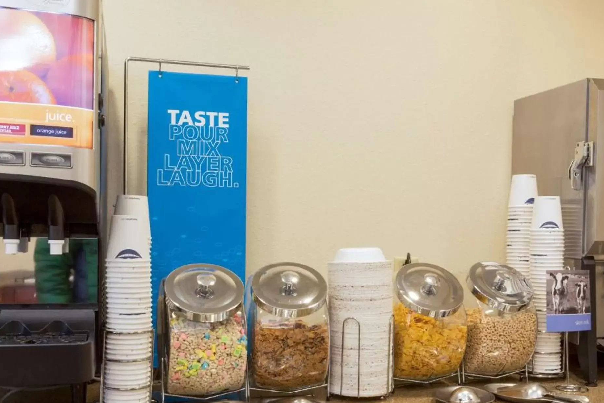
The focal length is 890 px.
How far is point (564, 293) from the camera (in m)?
1.959
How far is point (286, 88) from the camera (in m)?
2.135
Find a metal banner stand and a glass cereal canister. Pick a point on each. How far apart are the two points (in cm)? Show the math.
Metal banner stand: pixel (160, 299), depth ≈ 177.8 cm
Glass cereal canister: pixel (204, 332), depth ≈ 170.4 cm
Gap across the image ≈ 11.6 cm
Depth gap = 177.8 - 170.4 = 7.4 cm
Distance = √(gap across the image² + depth gap²) = √(11.6² + 7.4²) = 13.8 cm
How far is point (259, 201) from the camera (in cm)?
212.6
